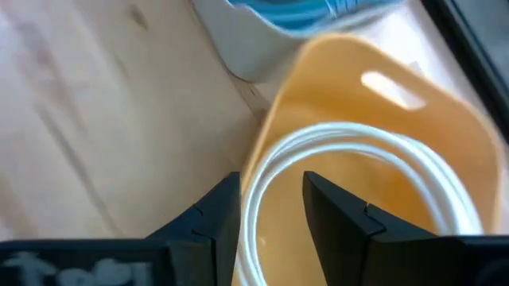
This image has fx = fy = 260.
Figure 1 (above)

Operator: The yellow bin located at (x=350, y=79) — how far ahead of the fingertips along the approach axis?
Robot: 79 mm.
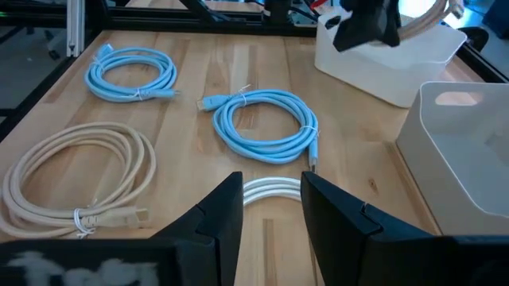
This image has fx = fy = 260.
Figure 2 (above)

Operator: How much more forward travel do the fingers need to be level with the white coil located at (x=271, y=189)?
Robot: 146 mm.
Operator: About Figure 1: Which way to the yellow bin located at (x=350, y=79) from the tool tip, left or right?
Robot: Right.
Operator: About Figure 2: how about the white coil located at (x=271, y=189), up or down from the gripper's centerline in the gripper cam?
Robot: Down.
